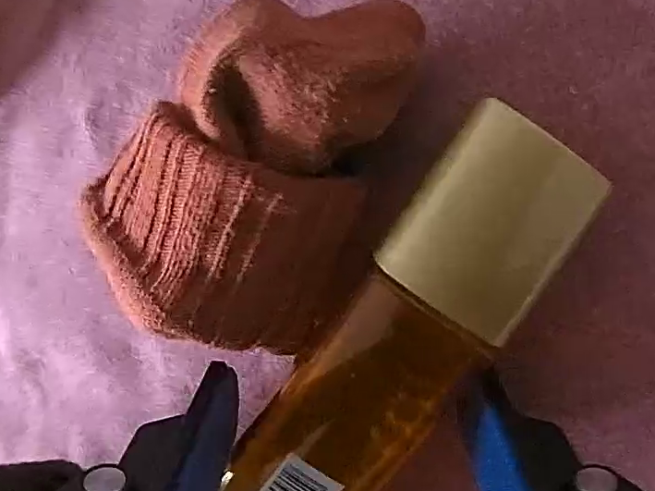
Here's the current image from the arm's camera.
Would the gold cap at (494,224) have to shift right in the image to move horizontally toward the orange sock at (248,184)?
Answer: no
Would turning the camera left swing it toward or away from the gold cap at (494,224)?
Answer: away from
